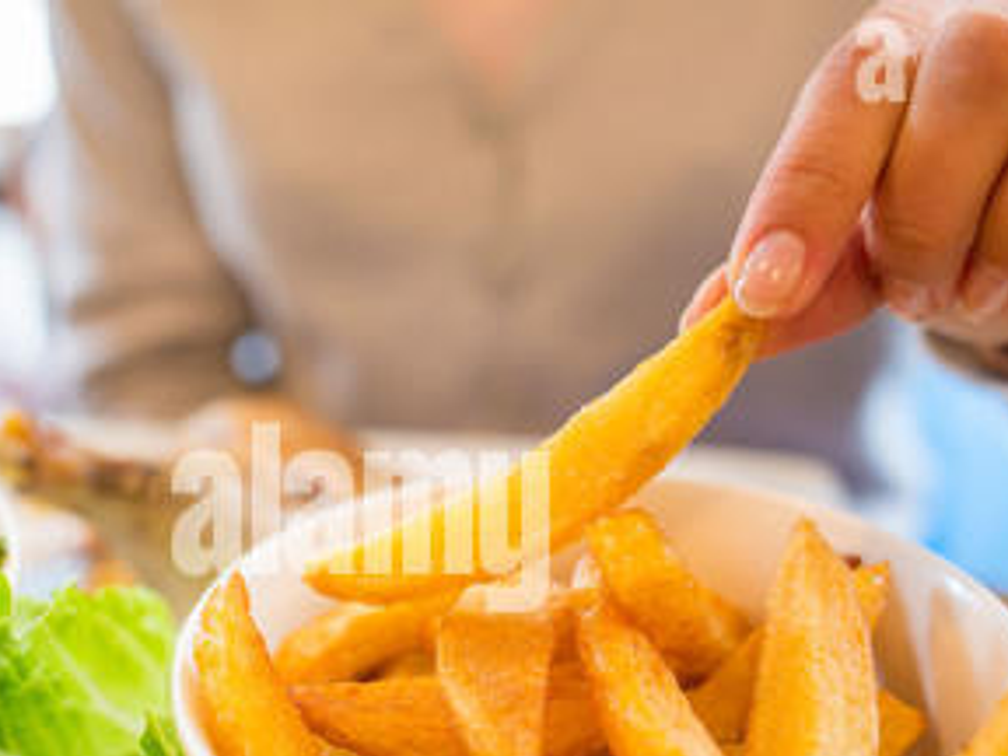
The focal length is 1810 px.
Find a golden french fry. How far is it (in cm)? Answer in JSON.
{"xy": [554, 477], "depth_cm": 28.7}
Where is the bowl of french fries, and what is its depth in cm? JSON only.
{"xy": [624, 747], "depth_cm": 26.4}
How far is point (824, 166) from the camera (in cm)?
30.1
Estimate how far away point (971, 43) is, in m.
0.30
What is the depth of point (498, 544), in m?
0.29
